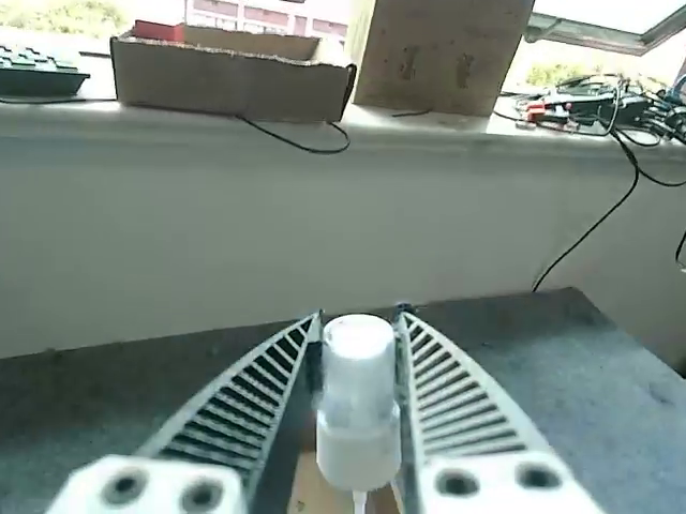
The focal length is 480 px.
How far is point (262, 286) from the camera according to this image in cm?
55.7

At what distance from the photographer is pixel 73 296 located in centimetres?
47.0

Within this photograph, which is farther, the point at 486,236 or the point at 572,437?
the point at 486,236

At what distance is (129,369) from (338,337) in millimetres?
448

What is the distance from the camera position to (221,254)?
1.687 feet

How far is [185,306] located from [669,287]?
0.929 metres

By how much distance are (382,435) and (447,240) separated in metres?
0.529

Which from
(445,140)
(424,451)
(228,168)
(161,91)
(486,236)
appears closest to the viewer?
(424,451)

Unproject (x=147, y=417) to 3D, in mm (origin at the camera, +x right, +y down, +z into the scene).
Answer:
(-185, 153, 461)

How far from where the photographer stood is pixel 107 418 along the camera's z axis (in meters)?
0.451

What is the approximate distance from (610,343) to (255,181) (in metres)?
0.582

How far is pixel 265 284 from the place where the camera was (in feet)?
1.827

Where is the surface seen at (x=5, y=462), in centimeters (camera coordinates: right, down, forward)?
(-27.6, 16.9, 39.4)

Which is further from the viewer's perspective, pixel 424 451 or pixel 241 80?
pixel 241 80

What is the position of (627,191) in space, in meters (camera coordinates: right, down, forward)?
(0.442, -0.100, 0.753)

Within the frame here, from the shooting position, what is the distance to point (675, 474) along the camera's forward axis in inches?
20.45

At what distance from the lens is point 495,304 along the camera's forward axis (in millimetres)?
763

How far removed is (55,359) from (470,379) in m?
0.518

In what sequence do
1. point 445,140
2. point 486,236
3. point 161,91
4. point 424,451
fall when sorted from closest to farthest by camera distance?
point 424,451, point 161,91, point 445,140, point 486,236

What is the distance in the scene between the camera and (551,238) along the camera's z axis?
0.733 metres

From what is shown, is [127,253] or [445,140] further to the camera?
[445,140]

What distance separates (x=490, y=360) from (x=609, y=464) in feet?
0.565

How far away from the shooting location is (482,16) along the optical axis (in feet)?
1.750
